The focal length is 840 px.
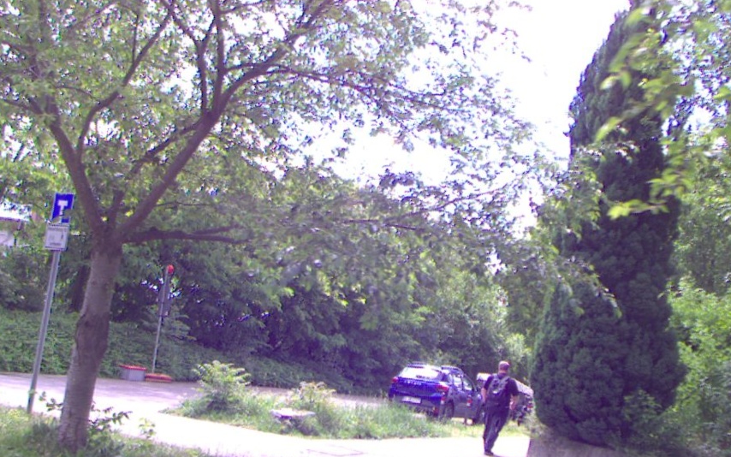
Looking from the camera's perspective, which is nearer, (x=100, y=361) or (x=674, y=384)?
(x=100, y=361)

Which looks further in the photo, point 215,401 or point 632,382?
point 215,401

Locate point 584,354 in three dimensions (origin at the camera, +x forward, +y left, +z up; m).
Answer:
(10.64, -2.77, -1.55)

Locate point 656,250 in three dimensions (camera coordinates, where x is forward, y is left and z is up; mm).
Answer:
(11348, -3862, -301)

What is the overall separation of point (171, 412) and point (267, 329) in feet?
52.1

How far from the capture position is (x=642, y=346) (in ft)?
35.4

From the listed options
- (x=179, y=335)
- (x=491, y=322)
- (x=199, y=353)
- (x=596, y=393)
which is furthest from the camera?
(x=491, y=322)

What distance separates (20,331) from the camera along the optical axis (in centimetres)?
1986

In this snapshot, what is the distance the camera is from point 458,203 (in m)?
9.25

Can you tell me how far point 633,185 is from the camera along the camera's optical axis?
11.3 m

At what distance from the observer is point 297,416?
14.3 m

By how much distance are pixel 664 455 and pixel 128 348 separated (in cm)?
1573

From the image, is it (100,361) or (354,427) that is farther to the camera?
(354,427)

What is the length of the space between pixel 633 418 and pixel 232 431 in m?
6.38

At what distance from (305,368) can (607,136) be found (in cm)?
2765

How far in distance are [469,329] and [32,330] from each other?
29382 mm

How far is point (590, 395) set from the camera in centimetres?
1065

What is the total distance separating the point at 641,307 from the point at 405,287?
18.5 ft

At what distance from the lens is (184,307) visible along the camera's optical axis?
28694 mm

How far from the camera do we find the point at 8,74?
5.71 m

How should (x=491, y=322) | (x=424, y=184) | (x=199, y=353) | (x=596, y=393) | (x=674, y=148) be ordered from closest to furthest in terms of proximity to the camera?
(x=674, y=148) < (x=424, y=184) < (x=596, y=393) < (x=199, y=353) < (x=491, y=322)

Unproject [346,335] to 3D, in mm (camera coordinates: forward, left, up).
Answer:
(32649, 752, -4033)

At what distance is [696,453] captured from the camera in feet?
34.5
